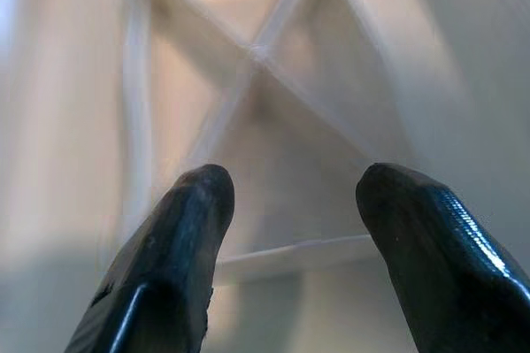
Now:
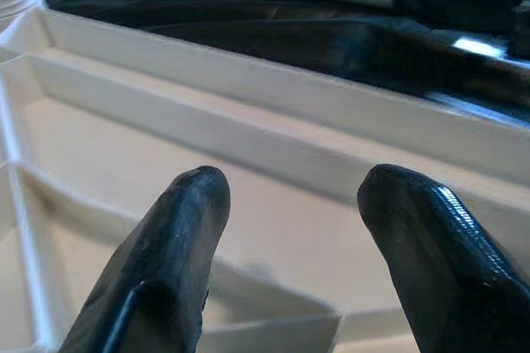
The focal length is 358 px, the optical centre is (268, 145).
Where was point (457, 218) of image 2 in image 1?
on the gripper
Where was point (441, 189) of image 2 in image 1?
on the gripper
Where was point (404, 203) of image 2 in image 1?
on the gripper
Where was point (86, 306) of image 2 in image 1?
on the gripper
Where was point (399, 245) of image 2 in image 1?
on the gripper
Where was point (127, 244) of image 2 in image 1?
on the gripper
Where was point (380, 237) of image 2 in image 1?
on the gripper
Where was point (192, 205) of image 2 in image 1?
on the gripper
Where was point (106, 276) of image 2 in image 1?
on the gripper
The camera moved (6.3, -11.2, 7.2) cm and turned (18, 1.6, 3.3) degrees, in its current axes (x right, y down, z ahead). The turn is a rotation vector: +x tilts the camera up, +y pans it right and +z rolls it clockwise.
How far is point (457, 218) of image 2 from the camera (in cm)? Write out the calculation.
Same point in image 1: it moves with the camera, so can't triangulate
Estimated depth ~ 6.7 cm
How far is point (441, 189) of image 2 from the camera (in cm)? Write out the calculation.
Same point in image 1: it moves with the camera, so can't triangulate
Estimated depth ~ 7.5 cm
